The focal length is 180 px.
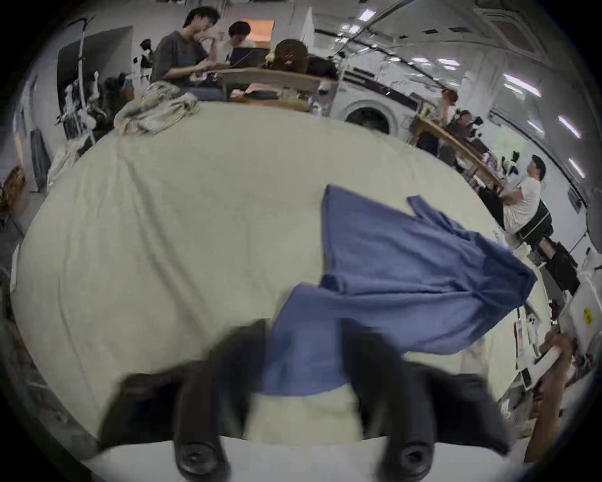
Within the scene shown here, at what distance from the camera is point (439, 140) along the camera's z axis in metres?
1.437

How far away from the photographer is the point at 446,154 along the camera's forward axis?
1683mm

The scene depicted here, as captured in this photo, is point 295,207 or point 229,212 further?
point 295,207

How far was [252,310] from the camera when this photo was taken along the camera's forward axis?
0.585 feet

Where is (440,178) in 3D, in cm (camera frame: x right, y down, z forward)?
(58.2, -26.5, 57.2)

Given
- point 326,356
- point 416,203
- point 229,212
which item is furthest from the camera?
point 416,203

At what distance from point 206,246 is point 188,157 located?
24.5 cm

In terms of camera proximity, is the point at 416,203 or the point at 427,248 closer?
the point at 427,248

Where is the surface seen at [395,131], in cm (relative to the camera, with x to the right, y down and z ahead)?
(69.4, -81.2, 103.2)

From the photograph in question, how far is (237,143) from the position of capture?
0.372 meters

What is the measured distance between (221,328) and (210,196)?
0.650ft

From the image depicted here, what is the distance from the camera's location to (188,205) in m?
0.237

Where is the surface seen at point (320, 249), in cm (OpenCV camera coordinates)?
(2.6, 1.2, 24.2)

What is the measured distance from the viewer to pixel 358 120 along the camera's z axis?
1.048 metres

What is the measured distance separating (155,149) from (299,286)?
47.4cm

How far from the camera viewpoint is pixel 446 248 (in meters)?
0.288

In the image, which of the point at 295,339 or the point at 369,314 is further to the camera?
the point at 369,314

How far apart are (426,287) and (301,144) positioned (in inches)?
16.84

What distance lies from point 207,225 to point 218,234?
0.079ft

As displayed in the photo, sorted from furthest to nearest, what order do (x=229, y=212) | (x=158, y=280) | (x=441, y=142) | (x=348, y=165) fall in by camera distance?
(x=441, y=142), (x=348, y=165), (x=229, y=212), (x=158, y=280)

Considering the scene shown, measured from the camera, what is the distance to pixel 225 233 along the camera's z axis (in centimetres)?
22.5

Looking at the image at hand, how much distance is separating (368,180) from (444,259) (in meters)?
0.239

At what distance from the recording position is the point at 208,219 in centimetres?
23.1
